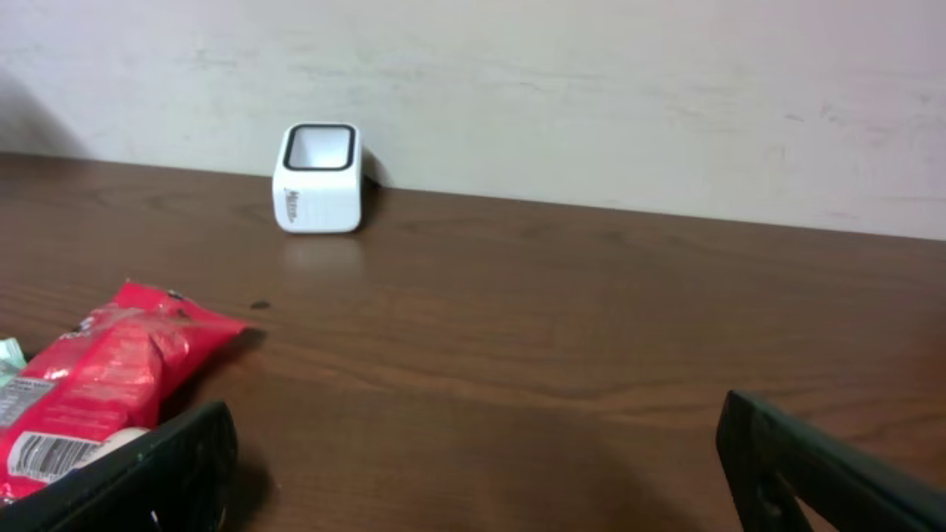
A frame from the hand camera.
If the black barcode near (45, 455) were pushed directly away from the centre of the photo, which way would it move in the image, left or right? left
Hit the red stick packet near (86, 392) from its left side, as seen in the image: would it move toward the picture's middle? yes
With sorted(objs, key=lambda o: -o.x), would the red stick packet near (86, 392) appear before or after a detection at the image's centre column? after
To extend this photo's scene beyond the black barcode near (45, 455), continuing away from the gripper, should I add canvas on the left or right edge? left
